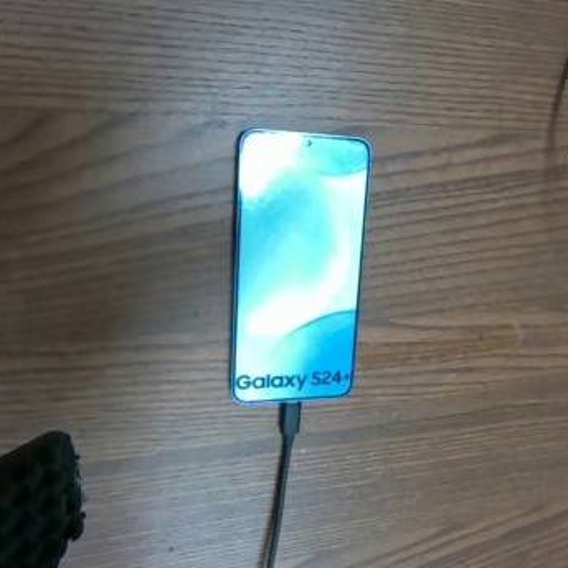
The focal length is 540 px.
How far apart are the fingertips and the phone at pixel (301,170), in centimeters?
about 22.3 cm
